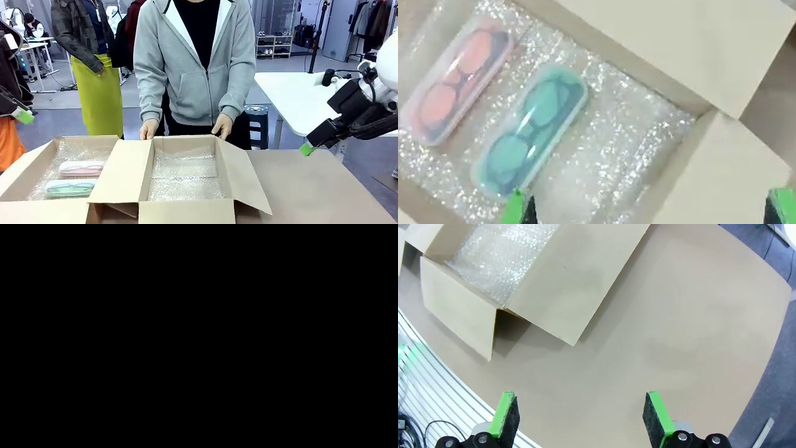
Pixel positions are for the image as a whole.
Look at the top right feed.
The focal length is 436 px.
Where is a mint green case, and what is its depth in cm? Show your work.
Location: (531, 129)
Edge pixels: (485, 192), (573, 73)
Apparent size = √((573 - 485)² + (192 - 73)²) = 148 px
Real size ≈ 16.9 cm
Distance = focal length · real size / apparent size = 436 · 16.9 / 148 = 49.8 cm
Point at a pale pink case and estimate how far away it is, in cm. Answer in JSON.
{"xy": [456, 85], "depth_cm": 48.6}
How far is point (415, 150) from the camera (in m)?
0.469
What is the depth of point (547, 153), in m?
0.468
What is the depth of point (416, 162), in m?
0.466
